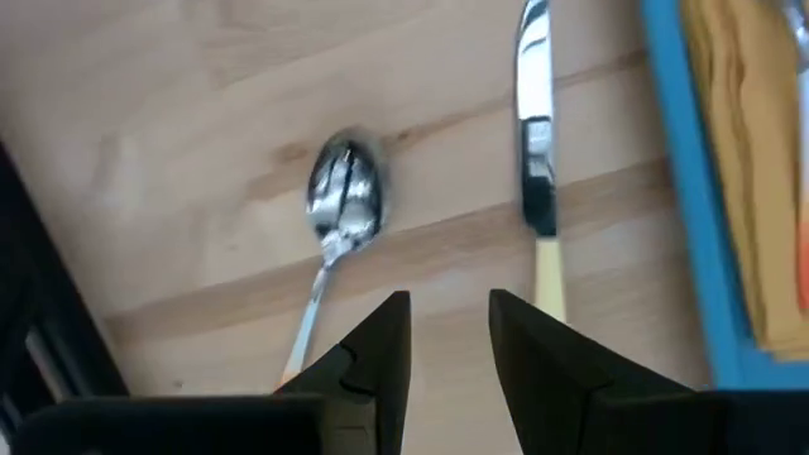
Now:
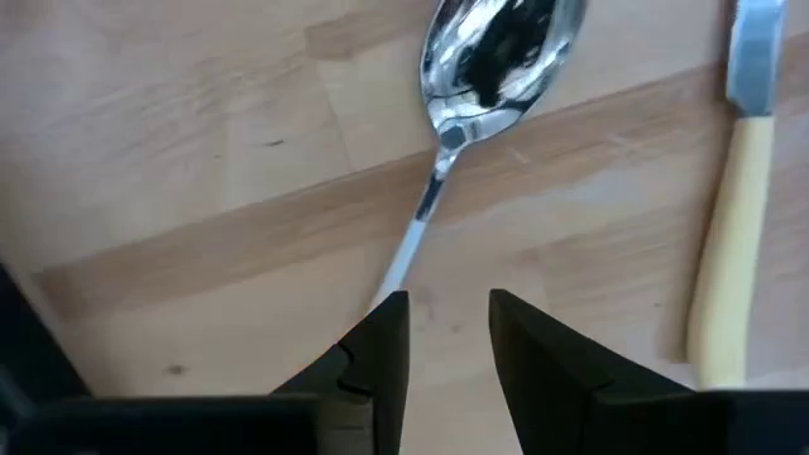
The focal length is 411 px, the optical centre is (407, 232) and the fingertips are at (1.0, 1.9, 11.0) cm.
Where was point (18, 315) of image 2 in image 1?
[88, 332]
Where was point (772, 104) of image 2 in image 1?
[558, 228]
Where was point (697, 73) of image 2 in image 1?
[502, 207]
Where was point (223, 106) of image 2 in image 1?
[203, 225]
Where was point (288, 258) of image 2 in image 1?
[241, 318]
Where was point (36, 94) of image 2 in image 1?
[110, 217]
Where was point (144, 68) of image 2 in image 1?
[163, 203]
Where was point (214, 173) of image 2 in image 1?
[199, 263]
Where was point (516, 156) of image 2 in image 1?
[383, 259]
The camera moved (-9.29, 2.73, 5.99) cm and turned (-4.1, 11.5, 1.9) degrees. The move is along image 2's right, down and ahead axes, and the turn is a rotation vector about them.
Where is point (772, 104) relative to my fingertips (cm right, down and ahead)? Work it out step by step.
Match in image 1: (558, 228)
Lens distortion: small
Without the rotation = (558, 228) rotated by (4.1, -11.5, -1.9) degrees = (469, 196)
Disparity in x = 469 - 772 = -303 px
Pixels from centre = 469 - 407 = 62 px
Depth = (focal length × move right - pixels from centre × move ahead) / disparity = (411 × (-9.29) - 62 × 5.99) / (-303) = (-3818.19 - 371.38) / (-303) = -4189.57 / (-303) = 13.8 cm
Right of the camera ≈ 12.4 cm
Down from the camera ≈ -4.4 cm
Offset = (right, down, depth) - fingertips = (12.4, -4.4, 13.8) - (1.0, 1.9, 11.0) = (11.4, -6.3, 2.8) cm
Between the fingers? no
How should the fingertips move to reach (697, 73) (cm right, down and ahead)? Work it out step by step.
Match in image 1: (502, 207)
Lens distortion: small
Without the rotation = (502, 207) rotated by (4.1, -11.5, -1.9) degrees = (417, 176)
Disparity in x = 417 - 697 = -280 px
Pixels from centre = 417 - 407 = 10 px
Depth = (focal length × move right - pixels from centre × move ahead) / disparity = (411 × (-9.29) - 10 × 5.99) / (-280) = (-3818.19 - 59.9) / (-280) = -3878.09 / (-280) = 13.9 cm
Right of the camera = (x - centre x) × depth / focal length = (697 - 407) × 13.9 / 411 = 9.8 cm
Down from the camera = (y - centre y) × depth / focal length = (73 - 232) × 13.9 / 411 = -5.4 cm
Offset = (right, down, depth) - fingertips = (9.8, -5.4, 13.9) - (1.0, 1.9, 11.0) = (8.8, -7.3, 2.9) cm
Between the fingers? no
